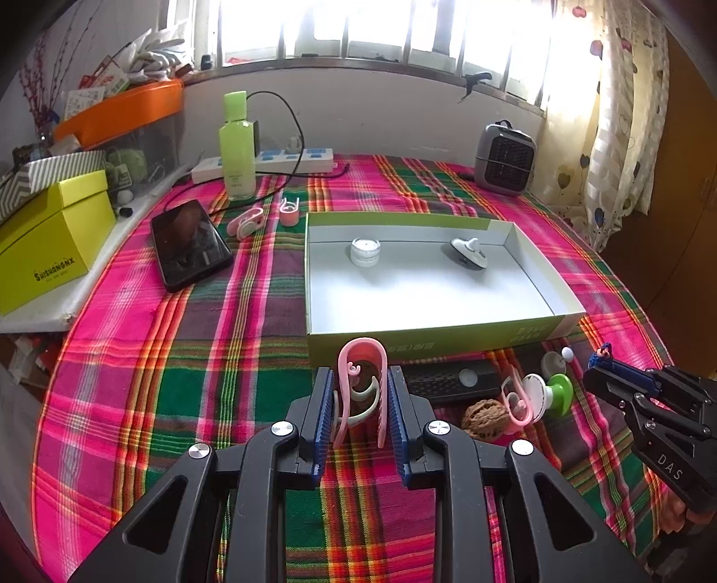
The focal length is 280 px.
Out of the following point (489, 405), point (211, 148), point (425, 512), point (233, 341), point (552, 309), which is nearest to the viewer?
point (425, 512)

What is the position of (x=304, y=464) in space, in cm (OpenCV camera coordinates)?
(-1.6, 4.6, 6.9)

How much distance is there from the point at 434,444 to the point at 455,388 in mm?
87

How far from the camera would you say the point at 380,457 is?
141mm

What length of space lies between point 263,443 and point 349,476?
3.35 inches

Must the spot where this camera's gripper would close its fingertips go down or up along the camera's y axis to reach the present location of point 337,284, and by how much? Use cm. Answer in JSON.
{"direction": "up", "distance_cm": 5.1}

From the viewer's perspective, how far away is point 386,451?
144mm

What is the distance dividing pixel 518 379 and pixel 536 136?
0.79 meters

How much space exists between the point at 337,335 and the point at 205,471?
10.6 cm

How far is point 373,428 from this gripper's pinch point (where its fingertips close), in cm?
4.6

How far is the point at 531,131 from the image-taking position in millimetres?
559

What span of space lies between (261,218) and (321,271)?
0.12 metres

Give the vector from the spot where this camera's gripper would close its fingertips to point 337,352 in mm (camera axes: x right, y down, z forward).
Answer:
(-13, -6, 35)

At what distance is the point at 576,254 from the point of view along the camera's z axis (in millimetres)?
332

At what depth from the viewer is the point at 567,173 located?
545mm

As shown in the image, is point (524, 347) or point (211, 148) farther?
point (211, 148)

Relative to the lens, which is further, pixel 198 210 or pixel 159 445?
pixel 198 210

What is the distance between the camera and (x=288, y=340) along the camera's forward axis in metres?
0.19

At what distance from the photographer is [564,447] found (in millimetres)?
140

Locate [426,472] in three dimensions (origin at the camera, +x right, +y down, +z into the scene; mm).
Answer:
(19, 46, 65)

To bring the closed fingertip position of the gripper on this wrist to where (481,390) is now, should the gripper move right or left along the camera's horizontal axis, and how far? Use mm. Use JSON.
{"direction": "right", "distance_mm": 76}

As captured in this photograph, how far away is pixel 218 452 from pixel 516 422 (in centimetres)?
16.0

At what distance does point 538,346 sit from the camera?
203mm

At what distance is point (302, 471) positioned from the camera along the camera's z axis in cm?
6.6

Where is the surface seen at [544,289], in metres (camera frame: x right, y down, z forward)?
(0.197, -0.016, 0.244)

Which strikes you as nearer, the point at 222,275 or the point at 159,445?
the point at 159,445

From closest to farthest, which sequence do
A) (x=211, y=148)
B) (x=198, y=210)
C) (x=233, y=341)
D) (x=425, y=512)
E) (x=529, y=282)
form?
(x=425, y=512), (x=233, y=341), (x=529, y=282), (x=198, y=210), (x=211, y=148)
